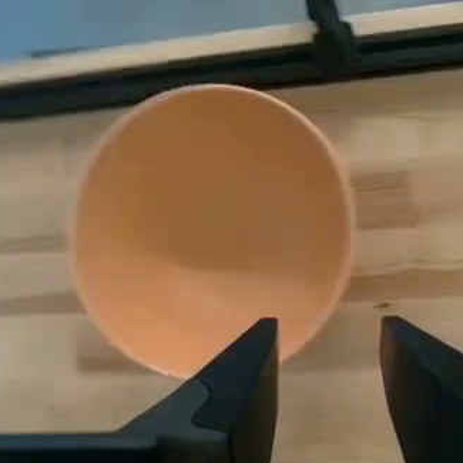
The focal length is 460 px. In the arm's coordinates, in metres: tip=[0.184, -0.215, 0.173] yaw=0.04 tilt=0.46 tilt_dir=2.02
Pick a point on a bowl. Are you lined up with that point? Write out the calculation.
Bowl: at (214, 227)
Going straight down, the gripper lands at: (365, 306)
Offset right in the image ≈ -0.097 m
Offset up in the image ≈ 0.051 m
Image right, in the arm's axes = (cos(yaw), sin(yaw)) = (cos(0.04), sin(0.04)) = (0.999, 0.040)
Image up, in the arm's axes = (-sin(yaw), cos(yaw)) = (-0.040, 0.999)
Move = offset right * image right + offset up * image up = -0.097 * (0.999, 0.040) + 0.051 * (-0.040, 0.999) = (-0.099, 0.047) m
Target = tip + move = (0.184, -0.215) + (-0.099, 0.047) = (0.085, -0.168) m
Distance to move = sqrt((-0.099)^2 + 0.047^2) = 0.110 m
Lined up (within 0.02 m)? 0.110 >= 0.02, so no
